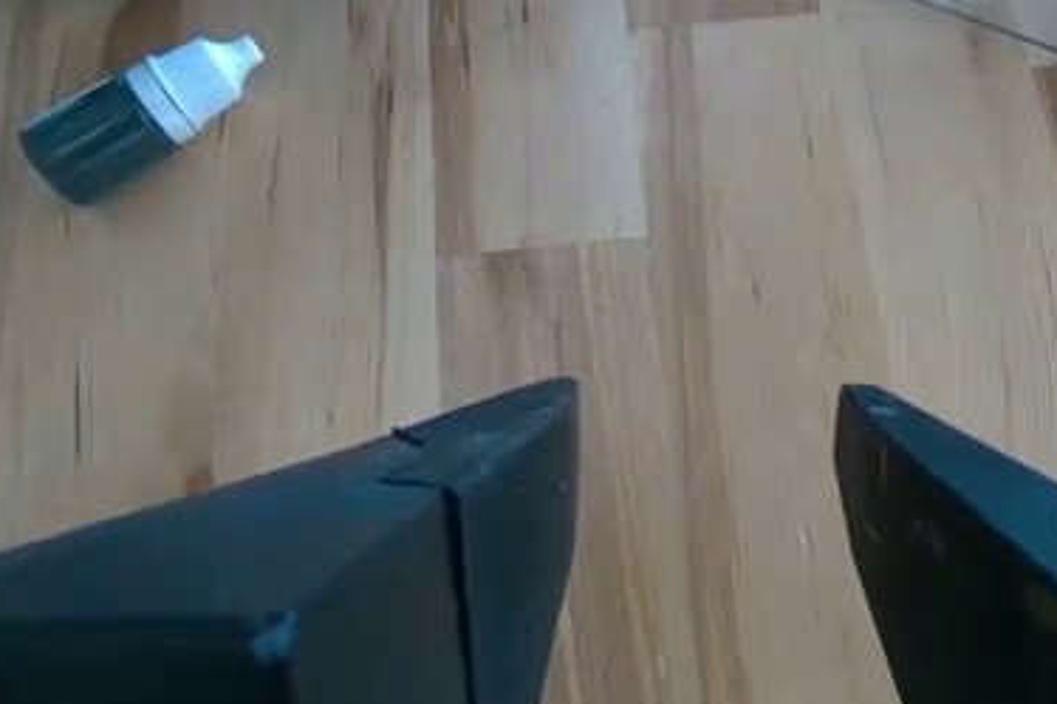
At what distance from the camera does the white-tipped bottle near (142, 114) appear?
18 cm
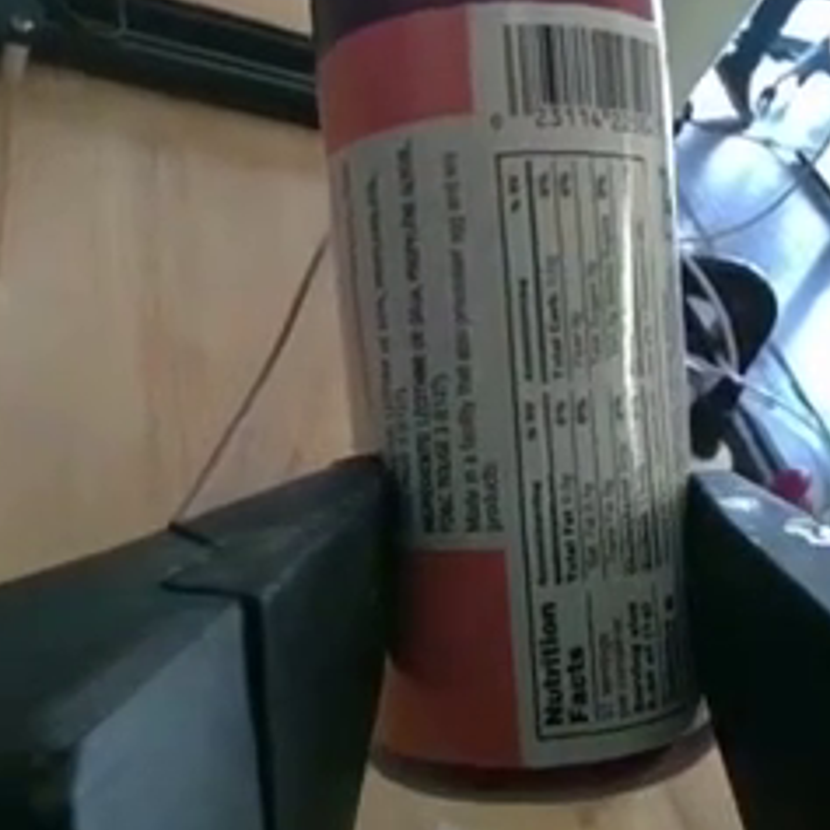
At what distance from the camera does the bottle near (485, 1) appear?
10 cm
